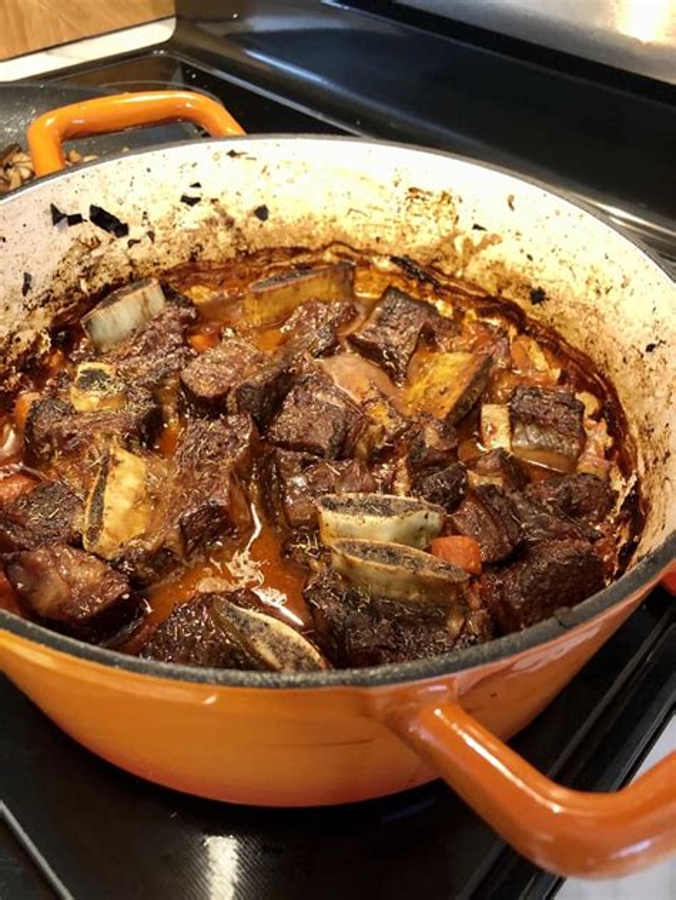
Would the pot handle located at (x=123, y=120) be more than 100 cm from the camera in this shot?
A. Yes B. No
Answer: B.
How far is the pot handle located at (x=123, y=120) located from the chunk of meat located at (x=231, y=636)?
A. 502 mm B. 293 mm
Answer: B.
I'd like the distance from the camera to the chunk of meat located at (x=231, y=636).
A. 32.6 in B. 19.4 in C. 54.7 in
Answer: B.
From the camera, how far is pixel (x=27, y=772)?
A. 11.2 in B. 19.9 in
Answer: B.
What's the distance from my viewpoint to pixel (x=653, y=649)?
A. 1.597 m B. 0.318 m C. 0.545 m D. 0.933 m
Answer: C.
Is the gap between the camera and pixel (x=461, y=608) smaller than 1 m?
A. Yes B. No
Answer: A.
